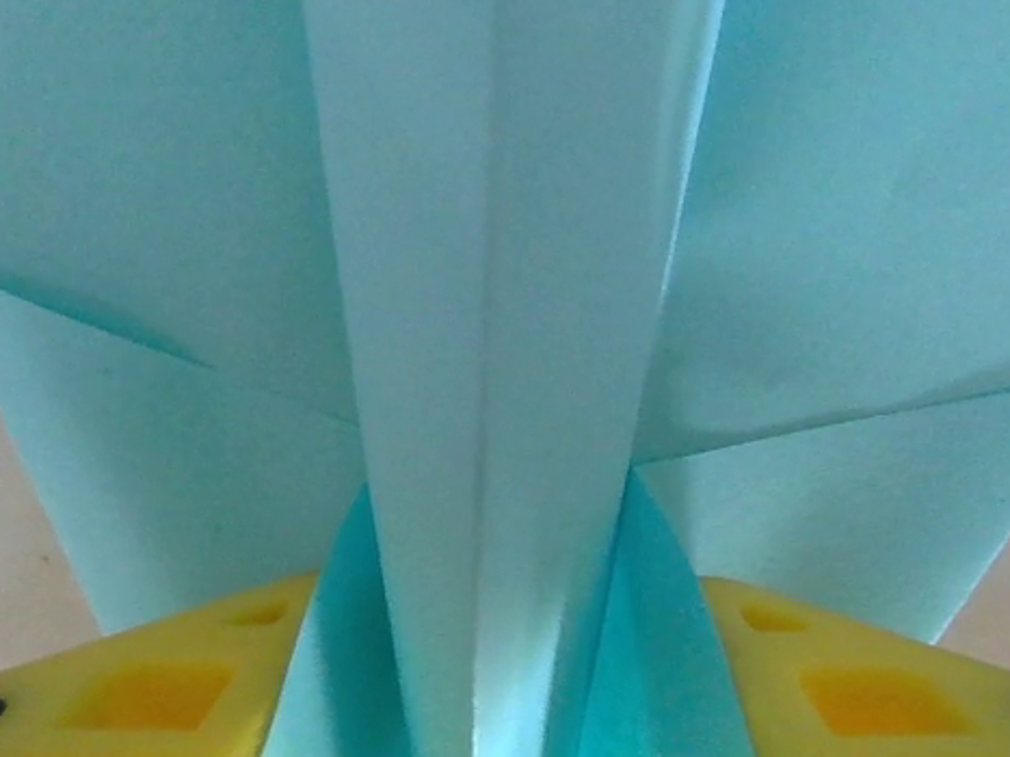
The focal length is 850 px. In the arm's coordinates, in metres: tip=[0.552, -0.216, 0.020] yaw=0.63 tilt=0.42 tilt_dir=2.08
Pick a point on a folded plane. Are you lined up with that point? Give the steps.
Folded plane: pixel (524, 213)
Where the gripper would land: (516, 616)
Offset right in the picture ~ 0.000 m
Offset up in the picture ~ 0.044 m
Picture right, in the arm's axes = (cos(yaw), sin(yaw)) = (cos(0.63), sin(0.63)) = (0.808, 0.589)
Picture up, in the arm's axes = (-sin(yaw), cos(yaw)) = (-0.589, 0.808)
Move = offset right * picture right + offset up * picture up = 0.000 * (0.808, 0.589) + 0.044 * (-0.589, 0.808) = (-0.026, 0.036) m
New position = tip + move = (0.552, -0.216) + (-0.026, 0.036) = (0.526, -0.180) m
Distance to move = sqrt((-0.026)**2 + 0.036**2) = 0.044 m
Lined up (within 0.02 m)? 0.044 >= 0.02, so no
